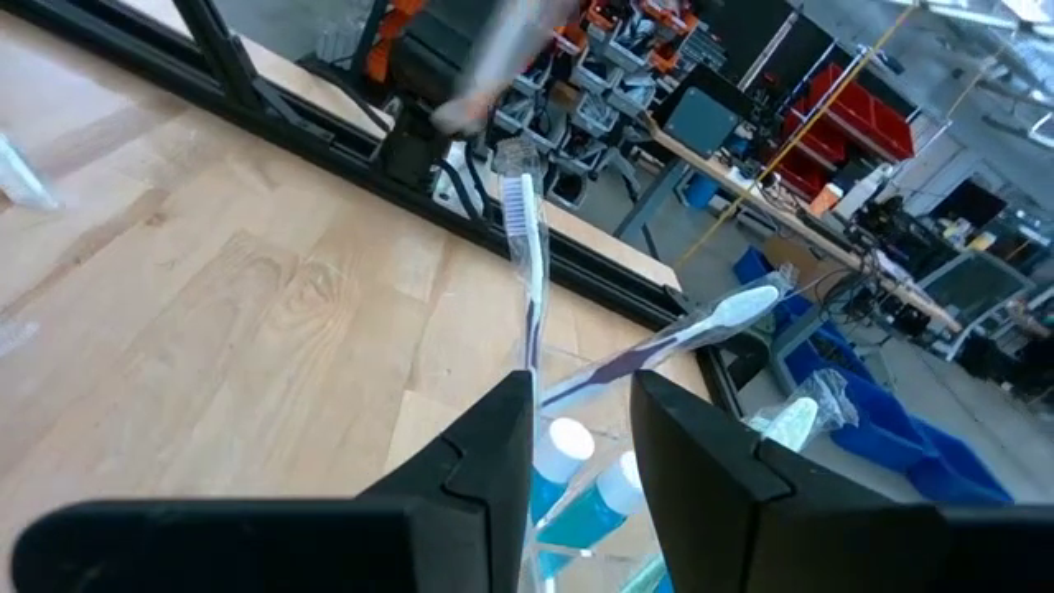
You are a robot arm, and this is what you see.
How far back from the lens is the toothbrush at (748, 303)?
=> 10.4 inches
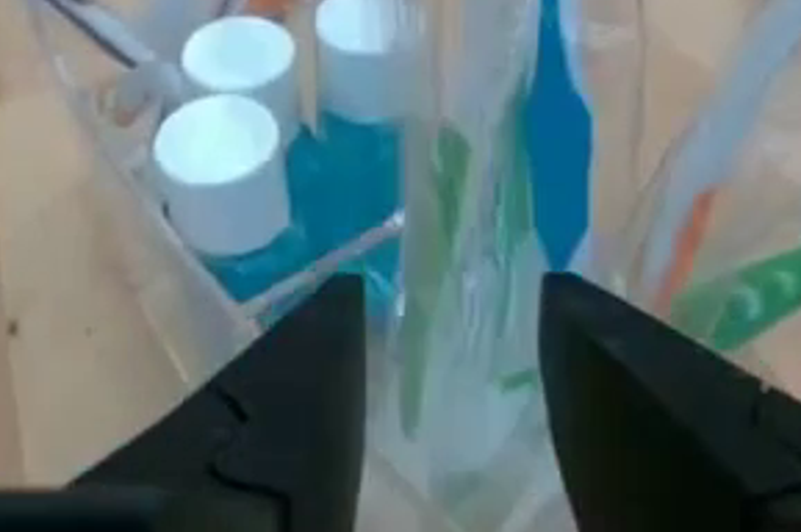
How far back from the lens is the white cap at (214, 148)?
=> 6.2 inches
